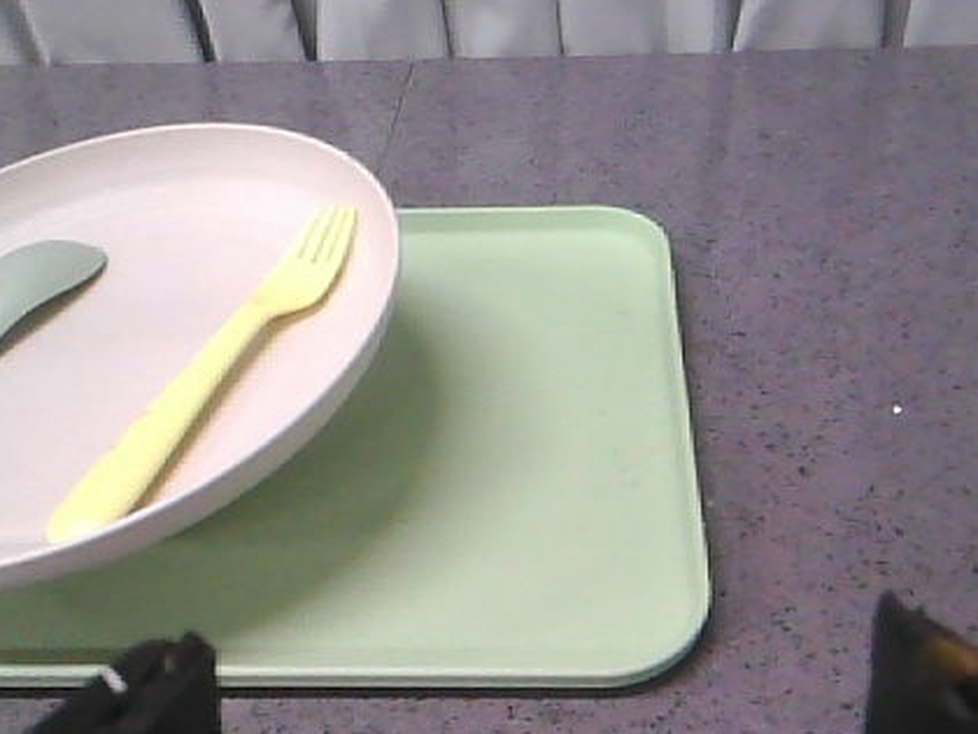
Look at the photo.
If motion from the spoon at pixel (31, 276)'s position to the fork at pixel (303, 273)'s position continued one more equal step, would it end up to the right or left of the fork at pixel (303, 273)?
Right
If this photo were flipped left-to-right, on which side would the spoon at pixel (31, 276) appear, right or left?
Right
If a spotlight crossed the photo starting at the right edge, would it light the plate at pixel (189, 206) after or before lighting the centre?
After
